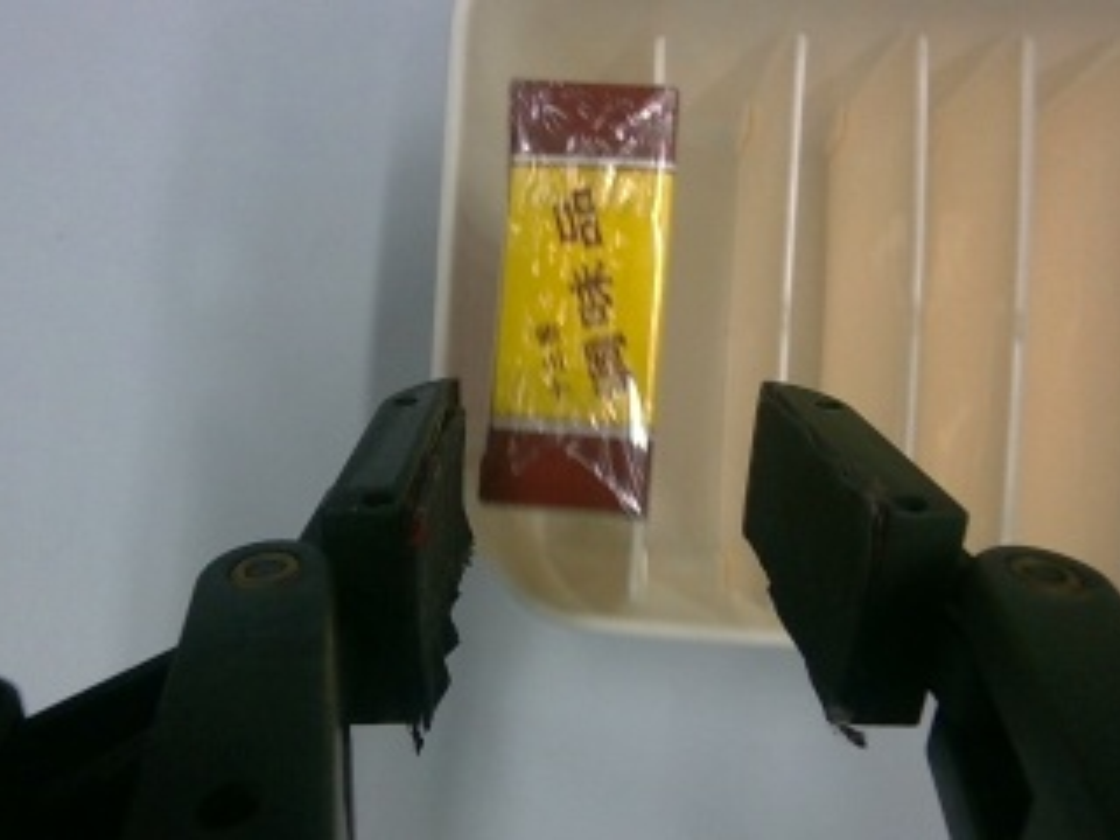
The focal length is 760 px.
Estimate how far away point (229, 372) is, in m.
0.245
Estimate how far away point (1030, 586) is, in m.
0.067
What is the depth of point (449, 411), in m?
0.103
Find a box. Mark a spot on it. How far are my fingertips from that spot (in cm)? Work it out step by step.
Where the fingertips would meet: at (604, 471), depth ~ 11.4 cm
Box: at (586, 295), depth ~ 12.6 cm
Forward = object depth - fingertip depth = 12.6 - 11.4 = 1.2 cm
Right of the fingertips ~ -0.2 cm
Down from the fingertips ~ -2.8 cm
Total distance = sqrt(forward**2 + right**2 + down**2) = sqrt(1.2**2 + (-0.2)**2 + (-2.8)**2) = 3.1 cm
